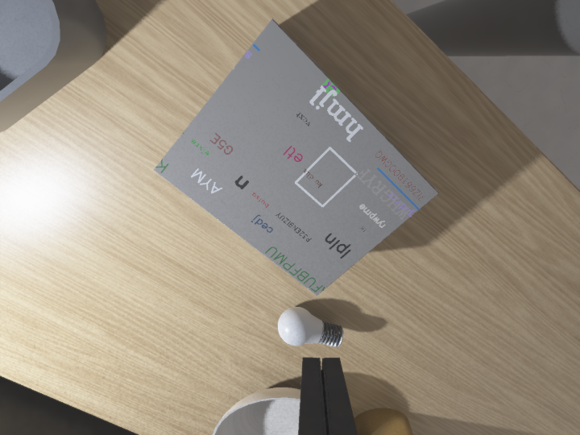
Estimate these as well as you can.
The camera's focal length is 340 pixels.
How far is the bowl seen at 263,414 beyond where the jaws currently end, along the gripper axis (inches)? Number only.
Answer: 9.2
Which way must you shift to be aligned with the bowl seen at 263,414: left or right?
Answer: left
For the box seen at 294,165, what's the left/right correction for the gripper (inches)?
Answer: 0.4 left
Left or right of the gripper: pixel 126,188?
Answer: left
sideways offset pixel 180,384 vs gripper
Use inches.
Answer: 6.5 left
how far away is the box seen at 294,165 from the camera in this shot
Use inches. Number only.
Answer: 10.5
